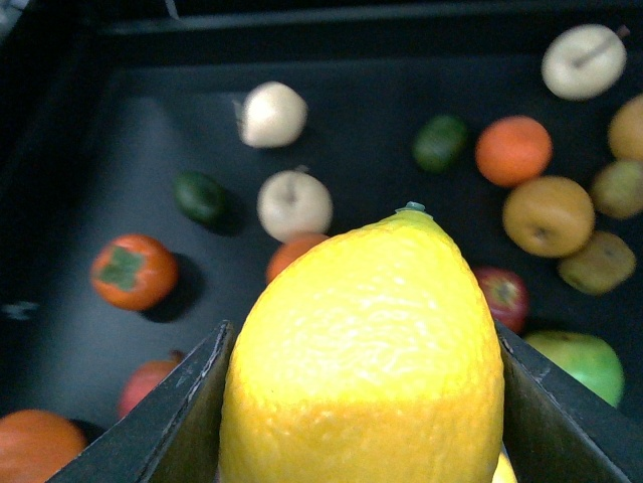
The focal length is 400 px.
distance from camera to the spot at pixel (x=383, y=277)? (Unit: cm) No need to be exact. approximately 8cm
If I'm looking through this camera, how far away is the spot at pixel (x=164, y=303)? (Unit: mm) approximately 497mm
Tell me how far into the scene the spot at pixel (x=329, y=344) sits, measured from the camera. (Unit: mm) approximately 72mm
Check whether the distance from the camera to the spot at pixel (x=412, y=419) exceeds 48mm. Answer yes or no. yes
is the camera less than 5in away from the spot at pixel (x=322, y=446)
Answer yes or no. yes
